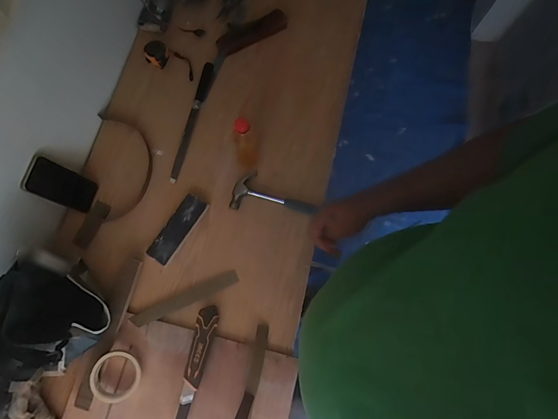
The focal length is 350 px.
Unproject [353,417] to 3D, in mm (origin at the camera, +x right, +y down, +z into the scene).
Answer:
(61, 174, 293)

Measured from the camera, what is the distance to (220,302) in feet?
2.492

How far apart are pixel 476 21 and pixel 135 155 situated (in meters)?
1.759

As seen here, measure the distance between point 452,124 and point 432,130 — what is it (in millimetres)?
76

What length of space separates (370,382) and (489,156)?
12.53 inches

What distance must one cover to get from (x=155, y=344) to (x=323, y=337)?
49.9 centimetres

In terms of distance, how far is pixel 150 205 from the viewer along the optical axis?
31.37 inches

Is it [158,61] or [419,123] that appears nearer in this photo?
[158,61]

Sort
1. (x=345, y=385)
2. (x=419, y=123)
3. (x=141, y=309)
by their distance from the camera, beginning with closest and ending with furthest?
(x=345, y=385) < (x=141, y=309) < (x=419, y=123)

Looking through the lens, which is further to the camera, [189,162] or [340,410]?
[189,162]

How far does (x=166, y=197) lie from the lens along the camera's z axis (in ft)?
2.645

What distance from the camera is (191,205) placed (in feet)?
2.607

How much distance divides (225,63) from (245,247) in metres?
0.488

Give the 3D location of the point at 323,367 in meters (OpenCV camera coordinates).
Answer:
(0.044, 0.160, 0.352)

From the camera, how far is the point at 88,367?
2.252ft

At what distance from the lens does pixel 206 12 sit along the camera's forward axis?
3.059ft

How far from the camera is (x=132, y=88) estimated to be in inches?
34.91

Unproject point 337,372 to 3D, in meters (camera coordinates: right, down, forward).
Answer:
(0.054, 0.152, 0.326)

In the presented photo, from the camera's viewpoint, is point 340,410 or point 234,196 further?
point 234,196

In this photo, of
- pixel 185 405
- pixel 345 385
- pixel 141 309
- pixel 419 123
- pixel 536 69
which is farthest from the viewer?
pixel 419 123

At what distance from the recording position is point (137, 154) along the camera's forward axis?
0.857m

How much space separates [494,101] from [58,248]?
4.915 ft

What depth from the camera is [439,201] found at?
50.8cm
